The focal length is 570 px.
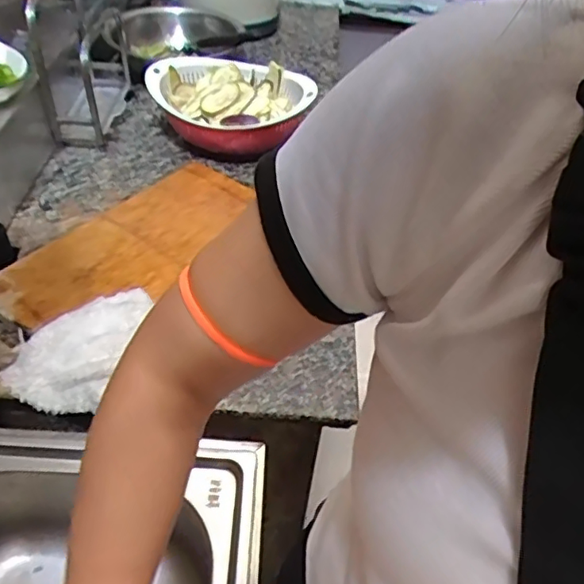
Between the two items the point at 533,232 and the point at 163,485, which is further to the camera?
the point at 163,485

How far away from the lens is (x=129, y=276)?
2.367 ft

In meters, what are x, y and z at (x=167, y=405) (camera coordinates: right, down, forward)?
(-0.071, 0.065, 0.325)

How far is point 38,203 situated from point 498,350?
0.801 m

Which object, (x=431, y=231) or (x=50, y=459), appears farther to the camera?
(x=50, y=459)

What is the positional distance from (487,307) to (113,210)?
2.405 feet

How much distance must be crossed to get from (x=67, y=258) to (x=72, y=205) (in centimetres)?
14.9

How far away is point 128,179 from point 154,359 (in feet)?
2.132

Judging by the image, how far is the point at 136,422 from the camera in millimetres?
320

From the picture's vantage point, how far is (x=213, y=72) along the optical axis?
1022 millimetres

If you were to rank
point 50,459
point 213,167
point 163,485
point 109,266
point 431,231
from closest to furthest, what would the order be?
1. point 431,231
2. point 163,485
3. point 50,459
4. point 109,266
5. point 213,167

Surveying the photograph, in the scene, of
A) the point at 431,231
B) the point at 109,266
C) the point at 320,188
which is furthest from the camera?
the point at 109,266

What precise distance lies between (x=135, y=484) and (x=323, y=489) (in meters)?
0.502

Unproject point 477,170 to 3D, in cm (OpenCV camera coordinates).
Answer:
(6.3, -4.2, 19.5)

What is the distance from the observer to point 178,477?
33.9cm

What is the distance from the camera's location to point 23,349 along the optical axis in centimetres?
63.0

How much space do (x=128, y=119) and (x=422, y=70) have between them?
919 mm

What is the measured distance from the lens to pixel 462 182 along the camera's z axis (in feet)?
0.650

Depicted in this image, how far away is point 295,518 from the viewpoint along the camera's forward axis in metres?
0.874

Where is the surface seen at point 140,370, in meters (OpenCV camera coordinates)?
(-0.086, 0.045, 0.324)

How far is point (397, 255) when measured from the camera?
0.224m

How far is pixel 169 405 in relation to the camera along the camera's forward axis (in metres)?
0.326

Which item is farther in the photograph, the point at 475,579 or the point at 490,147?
the point at 475,579
